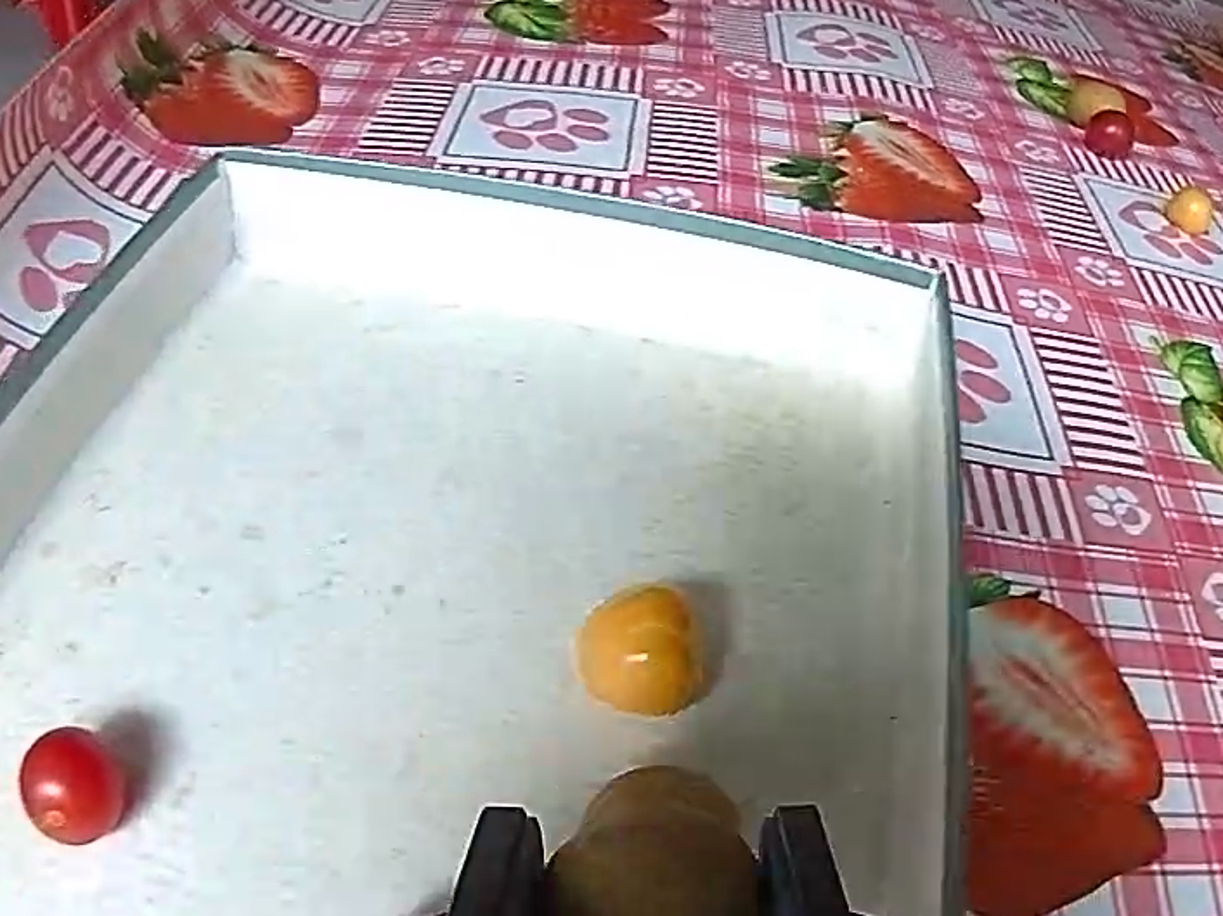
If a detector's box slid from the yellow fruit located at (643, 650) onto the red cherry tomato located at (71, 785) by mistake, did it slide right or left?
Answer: left
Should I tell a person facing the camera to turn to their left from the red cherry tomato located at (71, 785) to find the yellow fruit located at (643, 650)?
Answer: yes
